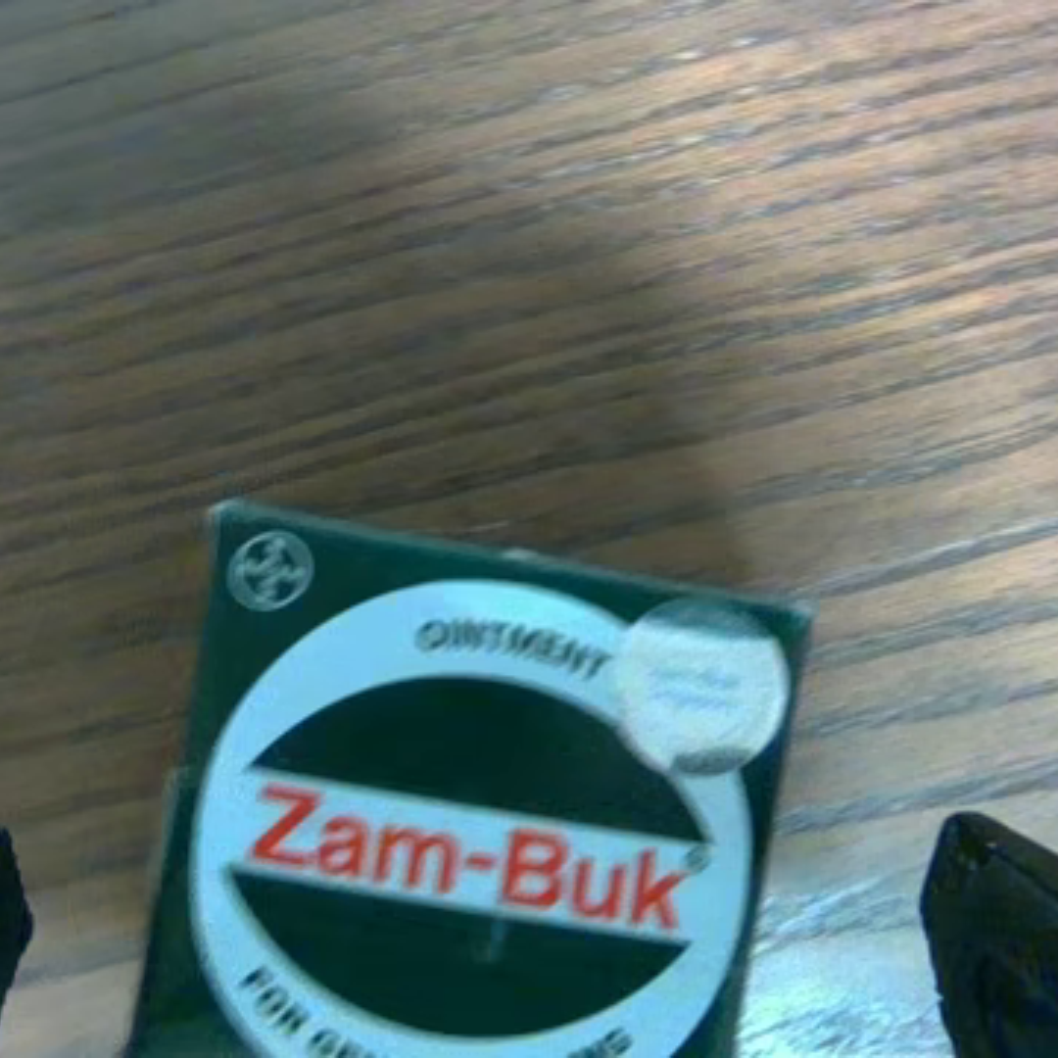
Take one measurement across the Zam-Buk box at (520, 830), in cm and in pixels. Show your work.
Real size ≈ 6.0 cm
Edge pixels: (175, 777), (762, 868)
Apparent size = sqrt((762 - 175)^2 + (868 - 777)^2) = 594 px
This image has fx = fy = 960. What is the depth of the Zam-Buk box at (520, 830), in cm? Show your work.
Depth = focal length * real size / apparent size = 960 * 6.0 / 594 = 9.7 cm
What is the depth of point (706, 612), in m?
0.097
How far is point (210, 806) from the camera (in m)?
0.095
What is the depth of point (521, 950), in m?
0.094
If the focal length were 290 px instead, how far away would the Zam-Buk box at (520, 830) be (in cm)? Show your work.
Depth = focal length * real size / apparent size = 290 * 6.0 / 594 = 2.9 cm
